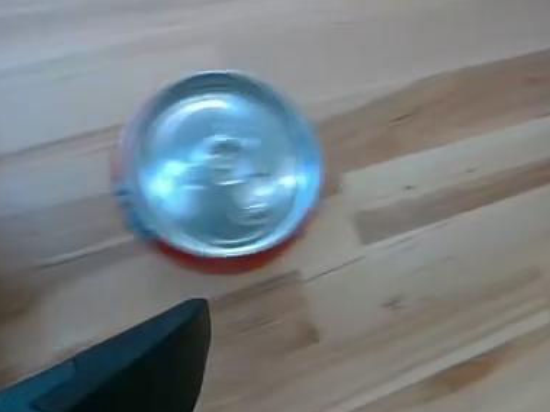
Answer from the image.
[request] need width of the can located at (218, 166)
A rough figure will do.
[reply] Around 6 cm, I'd say.
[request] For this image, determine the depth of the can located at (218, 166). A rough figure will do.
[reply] Depth: 14 cm.
